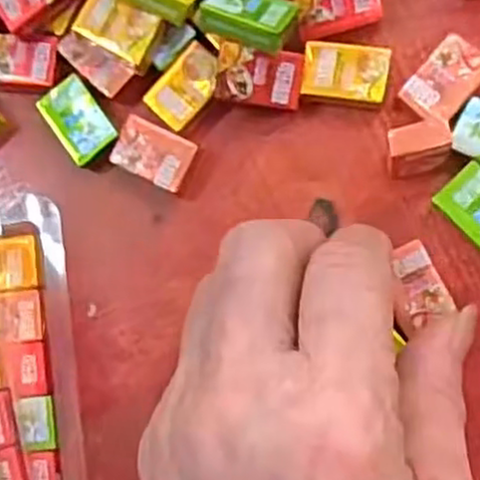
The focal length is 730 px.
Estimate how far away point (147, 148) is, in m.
0.225
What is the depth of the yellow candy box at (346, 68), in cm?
21.7
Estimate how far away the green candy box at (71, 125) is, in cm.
23.1
